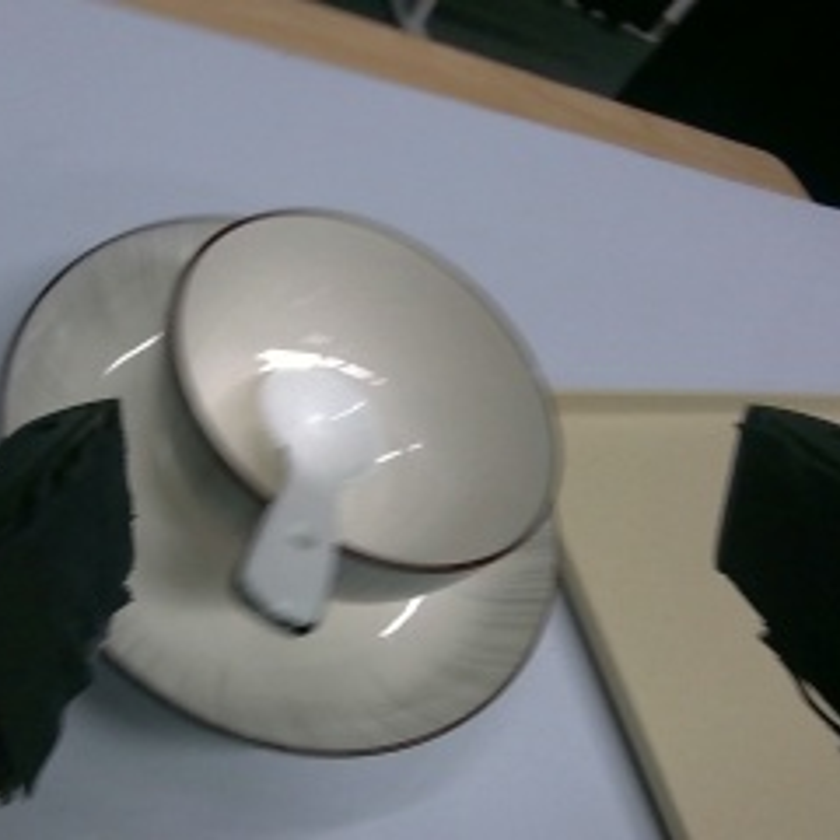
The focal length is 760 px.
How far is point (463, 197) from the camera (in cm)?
39.2
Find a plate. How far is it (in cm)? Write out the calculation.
Position in the image: (348, 691)
Edges: (32, 309), (464, 718)
Apparent size = sqrt((464 - 32)^2 + (718 - 309)^2) = 595 px
Physical size: about 16.2 cm
Depth = focal length * physical size / apparent size = 760 * 16.2 / 595 = 20.7 cm
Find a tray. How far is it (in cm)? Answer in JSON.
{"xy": [750, 771], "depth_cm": 27.7}
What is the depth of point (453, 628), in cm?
23.4
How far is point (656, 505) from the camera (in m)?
0.33
